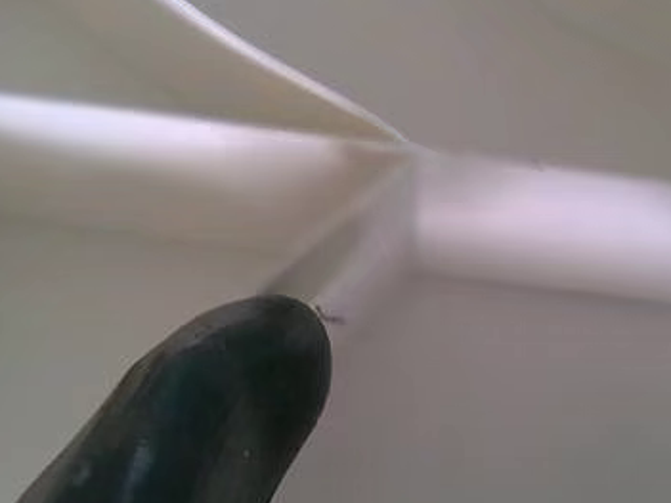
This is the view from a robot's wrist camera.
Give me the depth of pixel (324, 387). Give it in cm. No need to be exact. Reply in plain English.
The camera is separated from pixel (324, 387) by 10 centimetres.

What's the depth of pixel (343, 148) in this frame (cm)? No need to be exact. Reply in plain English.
Pixel (343, 148) sits 12 centimetres from the camera.

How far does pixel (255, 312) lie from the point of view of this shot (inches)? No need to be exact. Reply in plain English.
The distance from the camera to pixel (255, 312) is 4 inches.

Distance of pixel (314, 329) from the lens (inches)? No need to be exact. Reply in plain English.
Pixel (314, 329) sits 4 inches from the camera.

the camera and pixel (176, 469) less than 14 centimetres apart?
yes

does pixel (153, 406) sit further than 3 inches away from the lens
no

